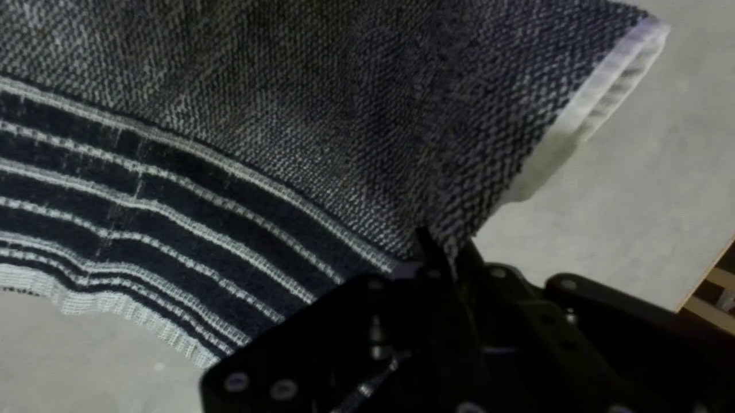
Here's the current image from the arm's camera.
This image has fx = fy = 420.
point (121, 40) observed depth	20.3 centimeters
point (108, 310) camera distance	25.0 centimeters
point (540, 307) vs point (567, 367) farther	Point (540, 307)
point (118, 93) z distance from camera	21.4 centimeters
